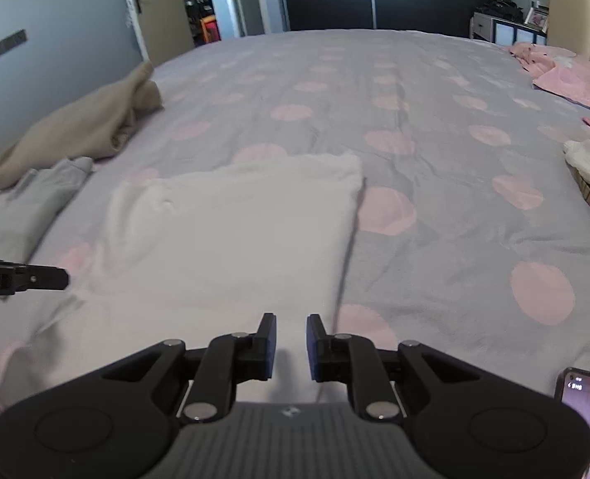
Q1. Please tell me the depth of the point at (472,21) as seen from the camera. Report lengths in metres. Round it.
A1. That's 1.42 metres.

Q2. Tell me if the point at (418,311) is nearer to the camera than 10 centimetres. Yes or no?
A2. No.

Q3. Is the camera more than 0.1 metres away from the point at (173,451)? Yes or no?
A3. No.

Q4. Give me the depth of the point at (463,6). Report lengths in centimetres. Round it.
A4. Roughly 147 centimetres from the viewpoint.

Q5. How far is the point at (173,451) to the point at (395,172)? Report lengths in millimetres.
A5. I'd say 339 millimetres.

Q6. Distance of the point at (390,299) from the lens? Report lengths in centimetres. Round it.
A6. 22 centimetres, roughly.

